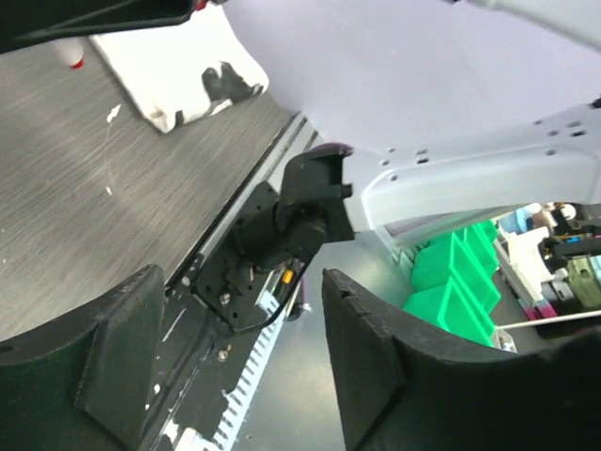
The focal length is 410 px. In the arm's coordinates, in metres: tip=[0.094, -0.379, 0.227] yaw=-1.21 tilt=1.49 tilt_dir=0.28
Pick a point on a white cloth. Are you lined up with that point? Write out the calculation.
White cloth: pixel (183, 66)
Going straight down, the gripper lands at: (44, 378)
Gap right in the image ~ 0.047 m
Gap up in the image ~ 0.345 m
Image right, in the arm's axes = (cos(yaw), sin(yaw)) = (cos(-1.21), sin(-1.21)) = (0.353, -0.936)
Image up, in the arm's axes = (-sin(yaw), cos(yaw)) = (0.936, 0.353)
Move = gap right * image right + gap up * image up = 0.047 * (0.353, -0.936) + 0.345 * (0.936, 0.353) = (0.340, 0.078) m
Target = tip + move = (0.094, -0.379) + (0.340, 0.078) = (0.434, -0.301) m
Length of the move = sqrt(0.340**2 + 0.078**2) = 0.349 m
Lined up (within 0.02 m)? 0.349 >= 0.02, so no
